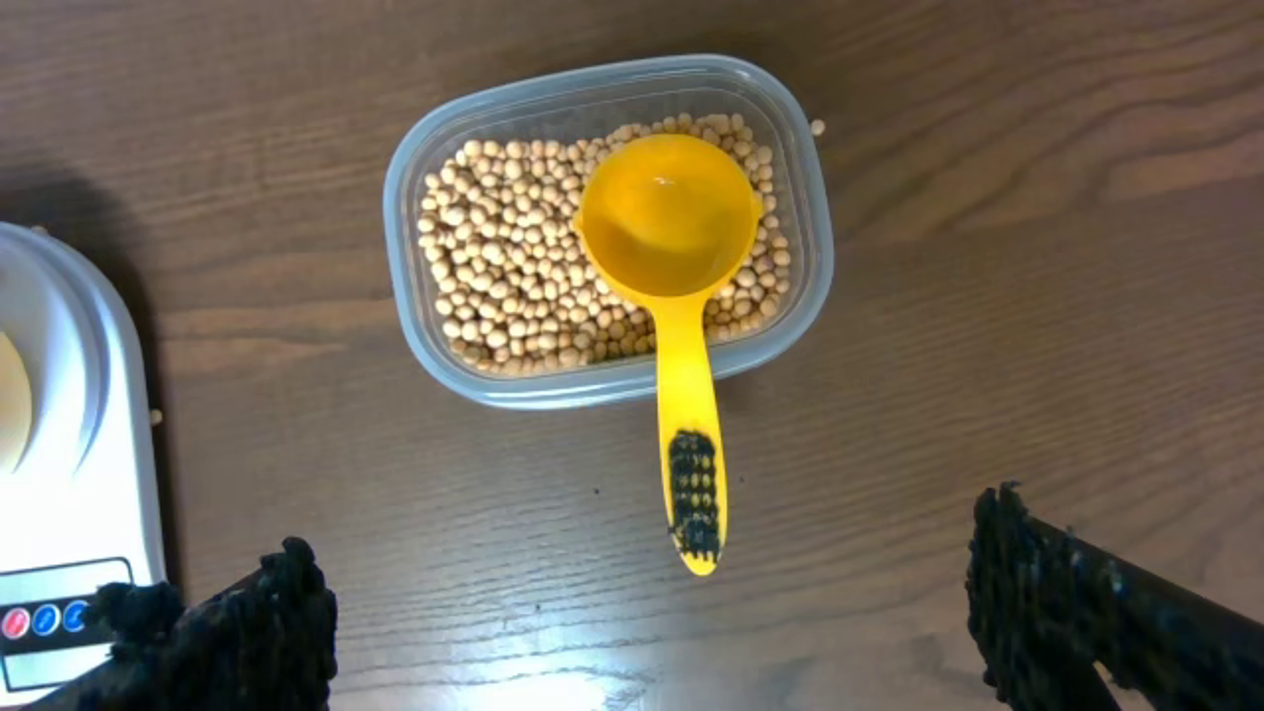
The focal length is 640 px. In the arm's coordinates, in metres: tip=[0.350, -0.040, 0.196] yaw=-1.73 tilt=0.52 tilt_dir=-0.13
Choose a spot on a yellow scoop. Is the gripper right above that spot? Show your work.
Yellow scoop: pixel (668, 208)
Where the gripper would land: (632, 468)
Gap right in the picture ≈ 0.013 m
Gap up in the picture ≈ 0.105 m
Picture right, in the arm's axes = (cos(yaw), sin(yaw)) = (cos(-1.73), sin(-1.73)) = (-0.159, -0.987)
Picture up, in the arm's axes = (-sin(yaw), cos(yaw)) = (0.987, -0.159)
Move = gap right * picture right + gap up * picture up = 0.013 * (-0.159, -0.987) + 0.105 * (0.987, -0.159) = (0.102, -0.030) m
New position = tip + move = (0.350, -0.040) + (0.102, -0.030) = (0.452, -0.070) m
Distance to move = sqrt(0.102^2 + (-0.030)^2) = 0.106 m
Lined up (within 0.02 m)? 0.106 >= 0.02, so no
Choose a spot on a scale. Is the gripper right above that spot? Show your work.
Scale: pixel (81, 524)
Where the gripper would land: (632, 468)
Gap right in the picture ≈ -0.246 m
Gap up in the picture ≈ -0.026 m
Picture right, in the arm's axes = (cos(yaw), sin(yaw)) = (cos(-1.73), sin(-1.73)) = (-0.159, -0.987)
Picture up, in the arm's axes = (-sin(yaw), cos(yaw)) = (0.987, -0.159)
Move = gap right * picture right + gap up * picture up = -0.246 * (-0.159, -0.987) + (-0.026) * (0.987, -0.159) = (0.013, 0.247) m
New position = tip + move = (0.350, -0.040) + (0.013, 0.247) = (0.363, 0.207) m
Distance to move = sqrt(0.013^2 + 0.247^2) = 0.247 m
Lined up (within 0.02 m)? 0.247 >= 0.02, so no
